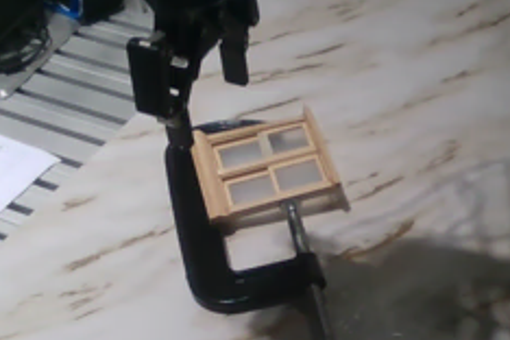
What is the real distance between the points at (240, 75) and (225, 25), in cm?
7.8
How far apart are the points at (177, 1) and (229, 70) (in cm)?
13.9
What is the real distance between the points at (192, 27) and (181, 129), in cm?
8.1
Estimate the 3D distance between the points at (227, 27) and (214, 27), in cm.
1.2
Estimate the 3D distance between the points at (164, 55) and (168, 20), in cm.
2.8
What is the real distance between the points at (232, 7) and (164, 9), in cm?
11.7
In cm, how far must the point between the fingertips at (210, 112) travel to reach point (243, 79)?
4.5
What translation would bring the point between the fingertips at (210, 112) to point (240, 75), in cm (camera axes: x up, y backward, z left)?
3.5, -1.6, -2.4
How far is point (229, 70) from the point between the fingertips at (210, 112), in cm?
4.6
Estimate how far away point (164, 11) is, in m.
0.732
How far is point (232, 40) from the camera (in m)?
0.834
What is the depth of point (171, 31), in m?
0.740
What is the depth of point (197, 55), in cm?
76.2
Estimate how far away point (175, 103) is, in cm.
77.1
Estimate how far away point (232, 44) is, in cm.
83.7
